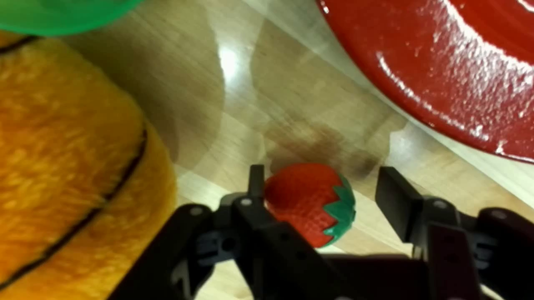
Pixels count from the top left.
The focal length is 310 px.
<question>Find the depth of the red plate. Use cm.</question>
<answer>11.0</answer>
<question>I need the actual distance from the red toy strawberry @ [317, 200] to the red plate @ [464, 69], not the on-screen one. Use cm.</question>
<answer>7.7</answer>
